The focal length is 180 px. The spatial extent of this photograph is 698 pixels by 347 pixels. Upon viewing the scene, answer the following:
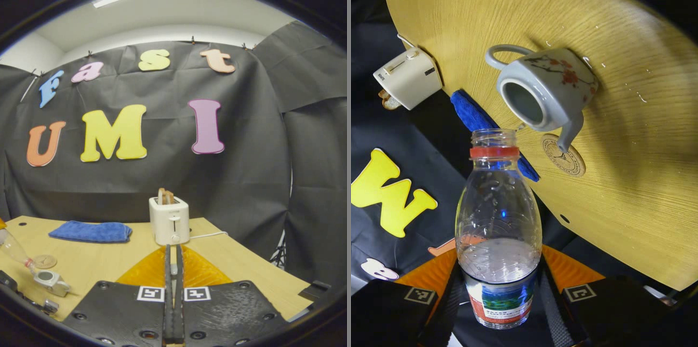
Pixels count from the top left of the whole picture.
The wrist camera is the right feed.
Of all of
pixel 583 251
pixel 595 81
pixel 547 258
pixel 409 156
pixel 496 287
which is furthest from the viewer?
pixel 583 251

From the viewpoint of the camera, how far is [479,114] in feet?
1.500

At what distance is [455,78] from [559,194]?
53.6 cm

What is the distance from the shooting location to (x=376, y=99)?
370 mm

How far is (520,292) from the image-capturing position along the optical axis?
0.291 ft

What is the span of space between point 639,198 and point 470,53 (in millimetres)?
442

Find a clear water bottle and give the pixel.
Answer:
(498, 205)

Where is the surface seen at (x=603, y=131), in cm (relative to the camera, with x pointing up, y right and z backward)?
(6.5, 11.2, -21.4)

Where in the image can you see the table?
(669,183)

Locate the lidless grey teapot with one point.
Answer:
[548, 89]

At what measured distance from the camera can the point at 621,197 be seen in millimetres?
289

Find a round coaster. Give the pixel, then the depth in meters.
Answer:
(565,156), 0.358 meters

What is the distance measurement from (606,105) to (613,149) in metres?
0.080

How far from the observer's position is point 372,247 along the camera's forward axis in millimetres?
483

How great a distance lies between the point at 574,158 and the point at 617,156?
0.108 m

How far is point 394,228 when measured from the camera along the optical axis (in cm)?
51.3

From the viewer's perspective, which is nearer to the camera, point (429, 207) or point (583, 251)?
point (429, 207)

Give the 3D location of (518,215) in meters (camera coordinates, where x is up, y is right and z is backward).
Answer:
(-0.026, -0.003, -0.090)

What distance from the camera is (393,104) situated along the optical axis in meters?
0.406

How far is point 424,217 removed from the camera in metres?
0.556

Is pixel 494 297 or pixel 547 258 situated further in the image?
pixel 547 258
